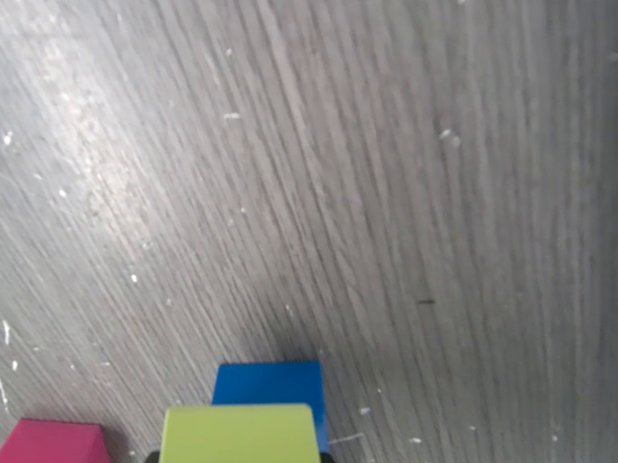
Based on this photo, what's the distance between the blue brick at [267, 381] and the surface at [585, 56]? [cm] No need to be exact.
10
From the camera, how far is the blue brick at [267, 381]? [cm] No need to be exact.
12
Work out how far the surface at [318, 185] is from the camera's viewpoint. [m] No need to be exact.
0.10
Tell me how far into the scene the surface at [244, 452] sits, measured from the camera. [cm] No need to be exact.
8
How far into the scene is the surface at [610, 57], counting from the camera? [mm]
89
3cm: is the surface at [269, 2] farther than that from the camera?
yes
